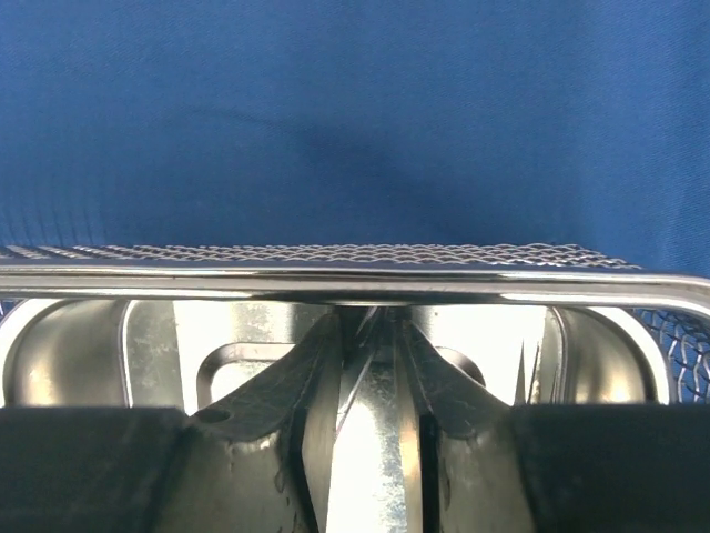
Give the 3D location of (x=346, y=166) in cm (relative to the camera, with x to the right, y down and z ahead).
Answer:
(-0.2, -3.1, 14.8)

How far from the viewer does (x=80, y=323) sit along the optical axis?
5.13 inches

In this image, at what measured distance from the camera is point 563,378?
14.3cm

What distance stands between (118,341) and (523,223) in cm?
13.1

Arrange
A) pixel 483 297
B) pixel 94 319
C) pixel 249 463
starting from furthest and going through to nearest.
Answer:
pixel 94 319 > pixel 483 297 > pixel 249 463

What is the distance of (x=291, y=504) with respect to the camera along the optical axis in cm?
6.1

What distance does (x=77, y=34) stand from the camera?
147 millimetres

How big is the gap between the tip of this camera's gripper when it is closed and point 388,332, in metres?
0.007

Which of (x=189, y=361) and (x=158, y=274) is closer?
(x=158, y=274)

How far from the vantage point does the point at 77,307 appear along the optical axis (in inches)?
4.96

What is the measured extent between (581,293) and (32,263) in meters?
0.10

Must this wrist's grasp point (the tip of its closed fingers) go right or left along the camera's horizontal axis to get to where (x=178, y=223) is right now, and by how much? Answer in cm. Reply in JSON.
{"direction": "left", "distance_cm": 6.0}

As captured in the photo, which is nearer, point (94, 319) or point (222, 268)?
point (222, 268)

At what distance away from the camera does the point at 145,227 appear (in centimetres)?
15.7

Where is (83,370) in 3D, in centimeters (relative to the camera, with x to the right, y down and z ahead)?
(-7.5, 2.9, 13.5)

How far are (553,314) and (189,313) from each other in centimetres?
11.1

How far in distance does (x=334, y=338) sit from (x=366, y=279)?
45 millimetres

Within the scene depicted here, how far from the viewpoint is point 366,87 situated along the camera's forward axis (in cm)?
14.3

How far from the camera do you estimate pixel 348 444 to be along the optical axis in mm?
155

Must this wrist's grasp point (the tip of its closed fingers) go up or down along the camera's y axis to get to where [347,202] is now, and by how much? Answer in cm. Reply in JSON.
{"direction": "up", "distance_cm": 4.0}

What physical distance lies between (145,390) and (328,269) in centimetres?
10.3

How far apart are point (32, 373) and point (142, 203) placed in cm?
5.9

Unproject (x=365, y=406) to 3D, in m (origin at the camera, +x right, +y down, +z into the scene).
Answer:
(0.004, 0.045, 0.153)

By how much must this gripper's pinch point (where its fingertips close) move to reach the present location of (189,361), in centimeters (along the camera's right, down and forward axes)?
(-5.6, 1.0, 0.4)

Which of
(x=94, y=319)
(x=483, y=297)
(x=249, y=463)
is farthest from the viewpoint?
(x=94, y=319)

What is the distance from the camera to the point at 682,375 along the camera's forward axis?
0.11 meters

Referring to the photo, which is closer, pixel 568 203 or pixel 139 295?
pixel 139 295
